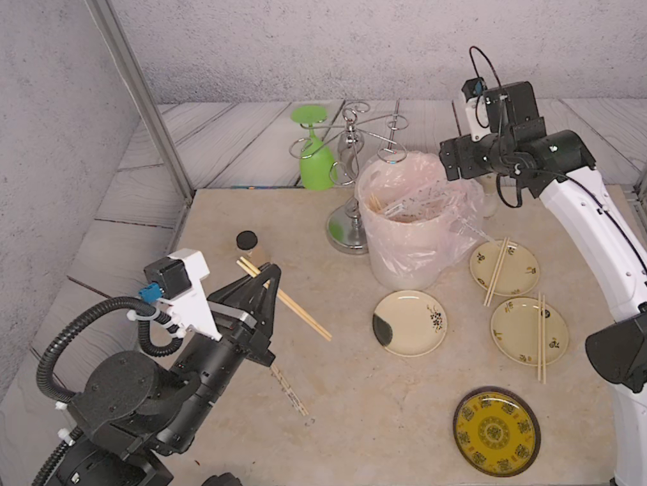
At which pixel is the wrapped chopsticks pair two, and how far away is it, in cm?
(320, 420), 86.7 cm
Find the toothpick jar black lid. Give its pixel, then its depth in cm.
(248, 239), 102.2 cm
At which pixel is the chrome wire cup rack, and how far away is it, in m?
(347, 167), 0.984 m
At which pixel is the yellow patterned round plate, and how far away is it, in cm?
(495, 429), 85.1 cm
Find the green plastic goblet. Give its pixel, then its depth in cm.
(316, 161), 103.6 cm
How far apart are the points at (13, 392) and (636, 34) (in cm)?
123.8
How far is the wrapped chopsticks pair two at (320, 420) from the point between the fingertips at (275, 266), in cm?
43.2
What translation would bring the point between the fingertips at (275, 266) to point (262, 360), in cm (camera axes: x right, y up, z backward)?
0.1, -9.0, 6.3
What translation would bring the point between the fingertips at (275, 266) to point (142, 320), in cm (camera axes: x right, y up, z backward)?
-9.2, -3.8, 11.9
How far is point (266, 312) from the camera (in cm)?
53.7
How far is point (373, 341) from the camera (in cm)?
95.5
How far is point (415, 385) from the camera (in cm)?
90.7
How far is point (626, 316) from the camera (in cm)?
53.0
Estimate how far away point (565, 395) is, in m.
0.890
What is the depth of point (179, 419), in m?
0.450
